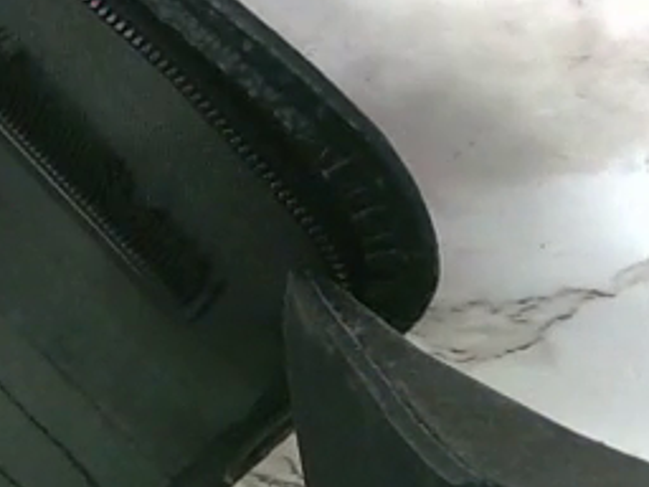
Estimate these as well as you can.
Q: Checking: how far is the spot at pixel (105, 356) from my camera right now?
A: It's roughly 20.9cm from the lens.
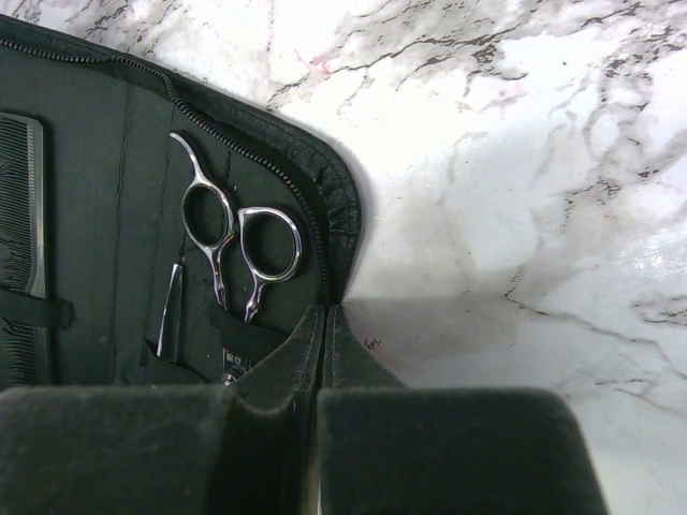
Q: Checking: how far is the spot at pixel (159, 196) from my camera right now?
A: It's roughly 17.0cm from the lens.
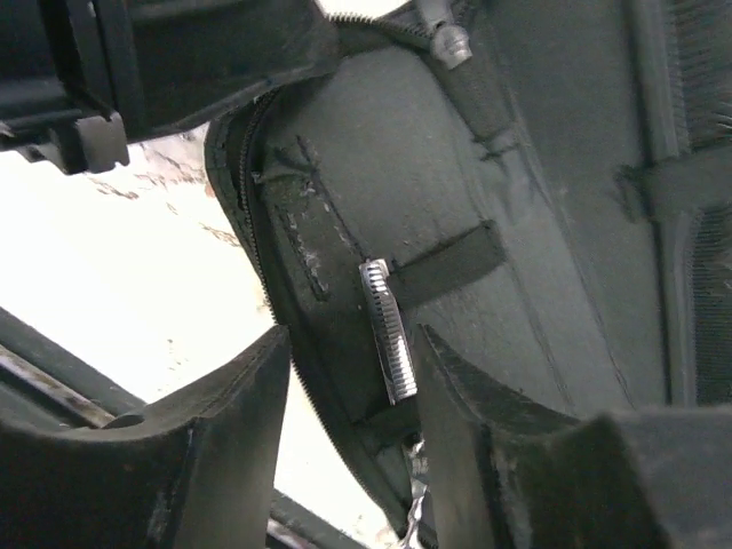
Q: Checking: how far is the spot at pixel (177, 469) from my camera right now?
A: It's roughly 6.0cm from the lens.
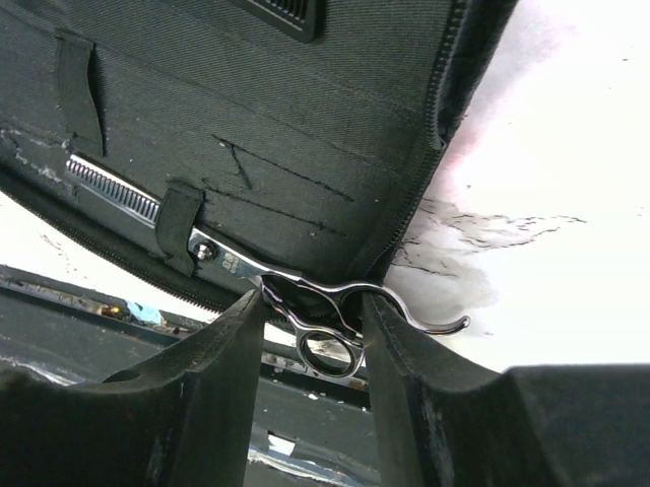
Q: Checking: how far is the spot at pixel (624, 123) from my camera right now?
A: It's roughly 9.7cm from the lens.
